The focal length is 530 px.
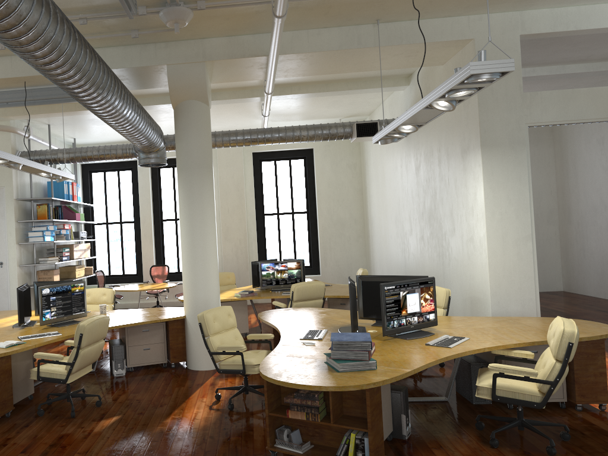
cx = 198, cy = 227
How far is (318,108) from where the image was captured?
11.3 metres

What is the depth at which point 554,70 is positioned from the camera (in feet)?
29.7

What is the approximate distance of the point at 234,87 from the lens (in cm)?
936

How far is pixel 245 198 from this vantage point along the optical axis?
13768 mm

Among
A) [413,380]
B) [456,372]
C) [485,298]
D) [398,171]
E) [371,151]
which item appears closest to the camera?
[456,372]

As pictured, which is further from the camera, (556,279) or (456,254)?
(556,279)

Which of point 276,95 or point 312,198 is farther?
point 312,198

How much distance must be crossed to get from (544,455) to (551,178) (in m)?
11.2

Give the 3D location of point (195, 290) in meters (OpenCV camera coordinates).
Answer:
(-0.04, 0.86, 7.22)

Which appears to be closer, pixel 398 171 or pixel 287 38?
pixel 287 38

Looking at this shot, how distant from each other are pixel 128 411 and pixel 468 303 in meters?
4.82

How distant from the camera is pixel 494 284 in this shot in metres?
6.58

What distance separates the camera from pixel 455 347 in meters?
4.65

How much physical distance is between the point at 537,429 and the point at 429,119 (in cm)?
293

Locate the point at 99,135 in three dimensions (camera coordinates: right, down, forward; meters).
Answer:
(-2.45, -2.29, 12.96)

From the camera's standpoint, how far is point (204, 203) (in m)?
7.25

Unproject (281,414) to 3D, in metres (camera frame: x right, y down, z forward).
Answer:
(0.67, 1.50, 4.23)

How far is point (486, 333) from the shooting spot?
17.0 ft

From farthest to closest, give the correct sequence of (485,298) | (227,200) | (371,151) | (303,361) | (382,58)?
(227,200), (371,151), (382,58), (485,298), (303,361)

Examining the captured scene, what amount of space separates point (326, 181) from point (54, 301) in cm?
868

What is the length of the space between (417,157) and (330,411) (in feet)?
20.8

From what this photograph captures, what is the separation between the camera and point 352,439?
12.7 ft

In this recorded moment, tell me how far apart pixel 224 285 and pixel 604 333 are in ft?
23.5
